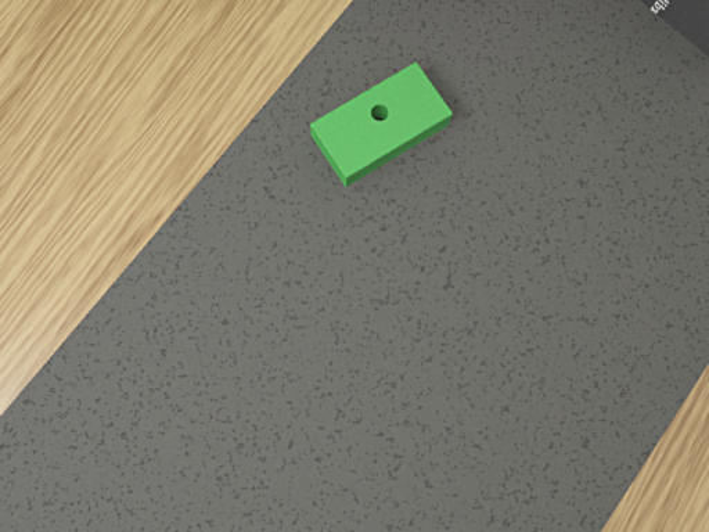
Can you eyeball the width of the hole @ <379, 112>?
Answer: 9 mm
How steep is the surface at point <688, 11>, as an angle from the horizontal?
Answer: 90°
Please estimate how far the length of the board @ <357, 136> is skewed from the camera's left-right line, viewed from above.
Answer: 33°
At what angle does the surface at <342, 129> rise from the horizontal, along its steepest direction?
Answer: 0°
